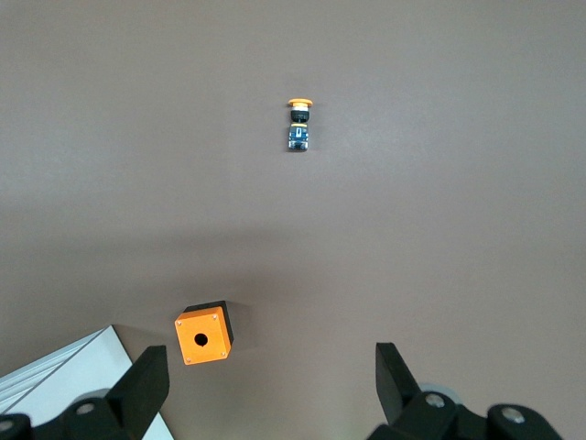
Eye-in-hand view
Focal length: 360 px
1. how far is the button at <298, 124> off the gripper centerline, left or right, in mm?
21mm right, approximately.
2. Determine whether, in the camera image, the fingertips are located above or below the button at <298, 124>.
The fingertips appear below the button at <298, 124> in the camera image.
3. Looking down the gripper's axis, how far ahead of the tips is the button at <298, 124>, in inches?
Around 16.0in to go.
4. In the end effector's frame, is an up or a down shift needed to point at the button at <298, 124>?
The gripper should go up.
